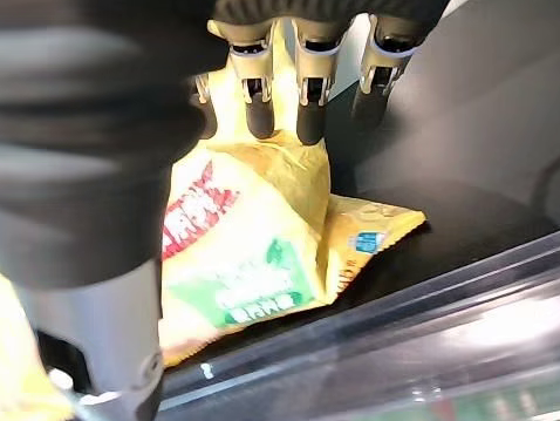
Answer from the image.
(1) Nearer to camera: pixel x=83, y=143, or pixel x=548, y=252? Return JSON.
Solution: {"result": "pixel x=83, y=143"}
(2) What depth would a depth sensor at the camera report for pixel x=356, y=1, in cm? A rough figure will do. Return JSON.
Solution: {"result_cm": 8}
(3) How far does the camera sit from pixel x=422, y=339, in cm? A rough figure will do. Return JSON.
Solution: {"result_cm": 12}
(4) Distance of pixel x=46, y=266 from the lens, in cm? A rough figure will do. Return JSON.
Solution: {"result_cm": 6}
